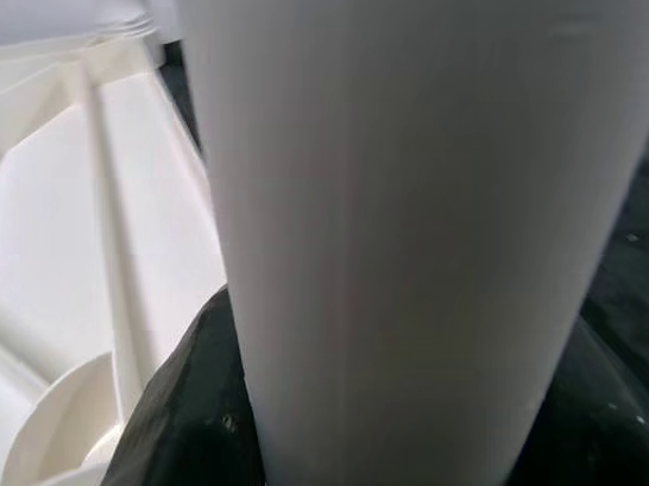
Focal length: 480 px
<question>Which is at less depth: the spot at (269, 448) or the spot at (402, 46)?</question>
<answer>spot at (402, 46)</answer>
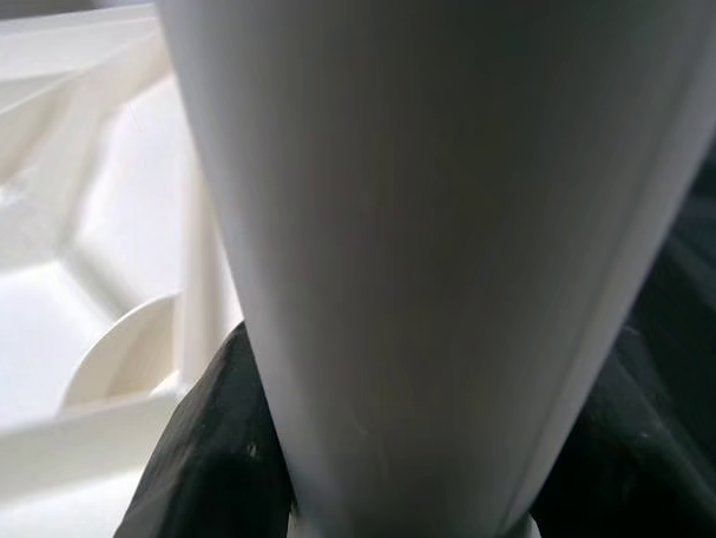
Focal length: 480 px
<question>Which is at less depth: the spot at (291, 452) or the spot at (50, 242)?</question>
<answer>spot at (291, 452)</answer>
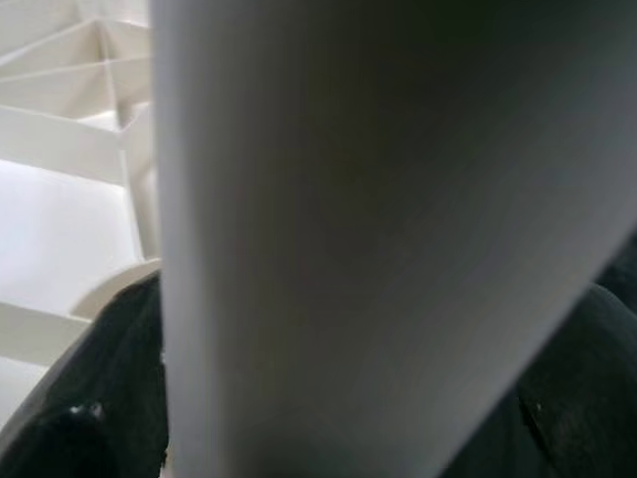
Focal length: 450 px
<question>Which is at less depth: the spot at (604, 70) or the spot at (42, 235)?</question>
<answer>spot at (604, 70)</answer>
